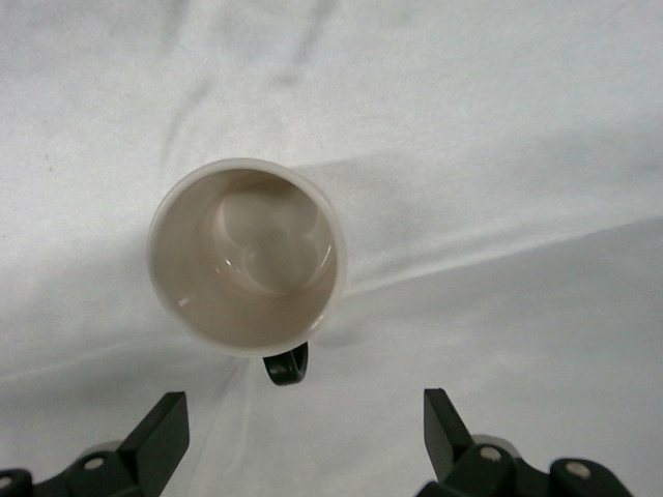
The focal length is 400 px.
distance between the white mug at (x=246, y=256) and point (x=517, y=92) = 20 centimeters
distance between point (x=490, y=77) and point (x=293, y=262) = 17 centimeters
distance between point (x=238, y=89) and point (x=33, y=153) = 14 centimeters
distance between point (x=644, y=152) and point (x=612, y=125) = 3 centimeters
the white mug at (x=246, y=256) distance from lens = 26 centimeters
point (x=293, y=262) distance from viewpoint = 26 centimeters
